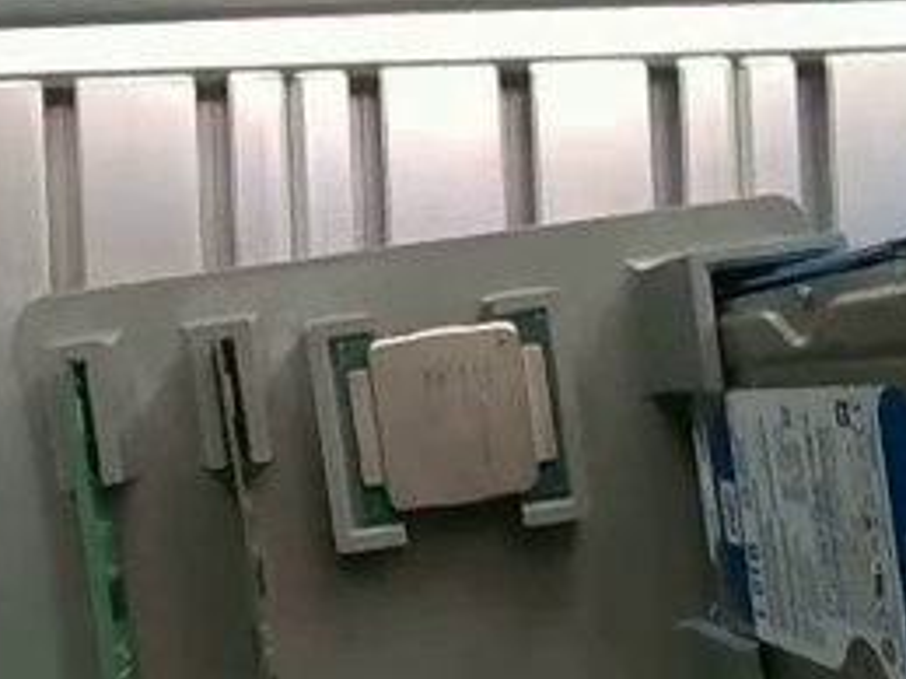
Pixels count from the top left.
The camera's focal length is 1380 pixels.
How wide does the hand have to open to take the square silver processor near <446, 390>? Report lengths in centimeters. 4.7
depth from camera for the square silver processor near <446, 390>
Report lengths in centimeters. 34.2
